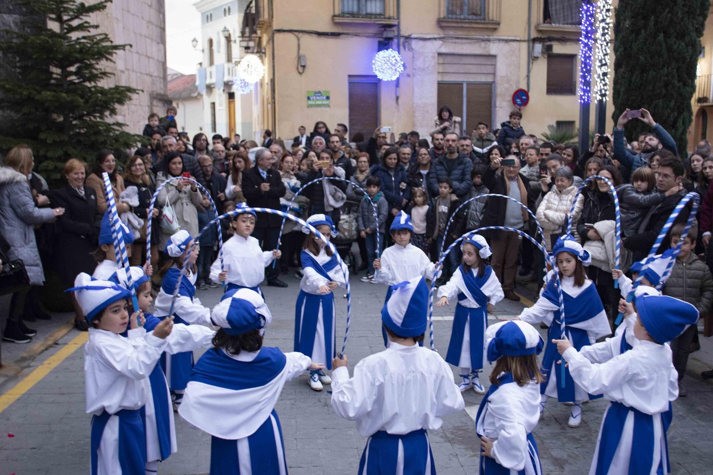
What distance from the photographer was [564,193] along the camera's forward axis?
994cm

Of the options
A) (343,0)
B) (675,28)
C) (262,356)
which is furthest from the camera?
(343,0)

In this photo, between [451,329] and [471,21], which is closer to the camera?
[451,329]

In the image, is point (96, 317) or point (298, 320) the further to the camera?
point (298, 320)

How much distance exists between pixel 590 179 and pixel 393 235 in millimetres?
2444

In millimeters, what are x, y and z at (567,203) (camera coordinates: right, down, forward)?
(2946, -479, 9841)

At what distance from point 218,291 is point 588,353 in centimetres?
773

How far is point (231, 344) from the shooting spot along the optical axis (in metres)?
4.07

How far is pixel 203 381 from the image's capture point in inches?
160

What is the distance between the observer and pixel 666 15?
16.4 metres

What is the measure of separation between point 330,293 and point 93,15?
9.39 metres

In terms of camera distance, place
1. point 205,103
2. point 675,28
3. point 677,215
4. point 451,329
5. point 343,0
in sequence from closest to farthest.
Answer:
point 677,215 < point 451,329 < point 675,28 < point 343,0 < point 205,103

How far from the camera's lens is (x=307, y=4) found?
2232cm

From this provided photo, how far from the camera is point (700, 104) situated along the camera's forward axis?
25.2m

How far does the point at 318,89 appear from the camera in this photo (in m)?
22.8

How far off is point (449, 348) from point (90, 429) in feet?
11.4

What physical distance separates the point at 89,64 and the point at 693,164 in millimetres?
8771

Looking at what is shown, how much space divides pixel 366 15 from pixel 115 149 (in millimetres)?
13873

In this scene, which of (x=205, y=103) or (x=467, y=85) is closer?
(x=467, y=85)

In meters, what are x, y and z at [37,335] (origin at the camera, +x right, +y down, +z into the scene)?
(-3.97, 1.23, 9.06)

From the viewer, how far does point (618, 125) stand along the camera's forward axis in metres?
9.79

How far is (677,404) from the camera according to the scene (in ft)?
22.4

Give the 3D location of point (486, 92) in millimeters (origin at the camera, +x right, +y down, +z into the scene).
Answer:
(4413, -4921, 23943)
